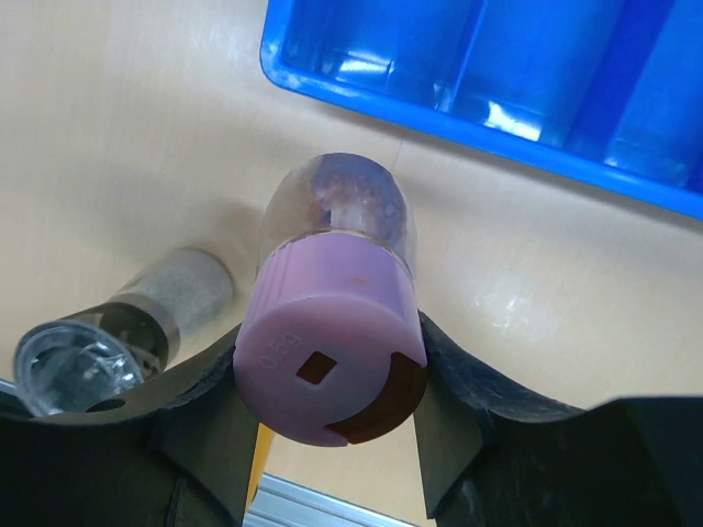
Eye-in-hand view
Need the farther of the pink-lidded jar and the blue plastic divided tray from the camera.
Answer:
blue plastic divided tray
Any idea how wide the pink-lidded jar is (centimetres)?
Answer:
4.1
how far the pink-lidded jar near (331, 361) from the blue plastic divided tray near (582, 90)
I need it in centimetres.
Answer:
24.8
